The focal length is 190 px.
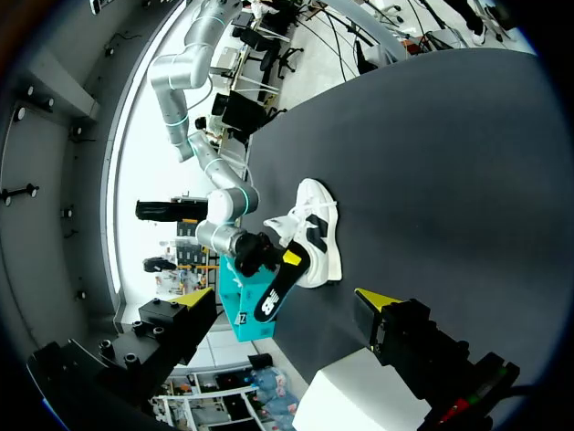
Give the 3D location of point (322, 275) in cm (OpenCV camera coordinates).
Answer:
(8.6, 14.4, 44.6)

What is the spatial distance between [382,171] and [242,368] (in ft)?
11.054

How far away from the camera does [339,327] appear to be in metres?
0.421

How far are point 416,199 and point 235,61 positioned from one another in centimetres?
392.2

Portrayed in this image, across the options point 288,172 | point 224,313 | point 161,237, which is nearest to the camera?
point 288,172

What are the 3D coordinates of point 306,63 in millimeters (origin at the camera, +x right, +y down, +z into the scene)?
(273, -2121, 2065)

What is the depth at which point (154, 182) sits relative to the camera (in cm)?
271.3

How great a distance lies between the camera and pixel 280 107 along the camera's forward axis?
261.2 cm

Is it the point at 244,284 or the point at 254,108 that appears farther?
the point at 254,108

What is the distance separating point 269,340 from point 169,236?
7.935 ft

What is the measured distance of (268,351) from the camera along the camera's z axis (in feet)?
7.894

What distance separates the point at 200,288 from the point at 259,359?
1.633 meters

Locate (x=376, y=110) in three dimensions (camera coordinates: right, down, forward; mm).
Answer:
(212, -250, 372)

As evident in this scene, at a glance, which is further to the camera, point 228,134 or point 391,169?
point 228,134

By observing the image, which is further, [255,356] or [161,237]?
[161,237]

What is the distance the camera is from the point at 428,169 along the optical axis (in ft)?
0.896

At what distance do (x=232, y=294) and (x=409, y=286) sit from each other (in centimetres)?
95.9

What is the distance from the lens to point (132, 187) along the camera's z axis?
8.302 ft

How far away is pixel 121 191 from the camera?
95.80 inches

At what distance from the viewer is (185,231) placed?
2744mm

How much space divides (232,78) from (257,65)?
3.223 feet

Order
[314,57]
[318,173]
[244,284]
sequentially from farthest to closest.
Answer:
[314,57] → [244,284] → [318,173]

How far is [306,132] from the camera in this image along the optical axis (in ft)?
2.051
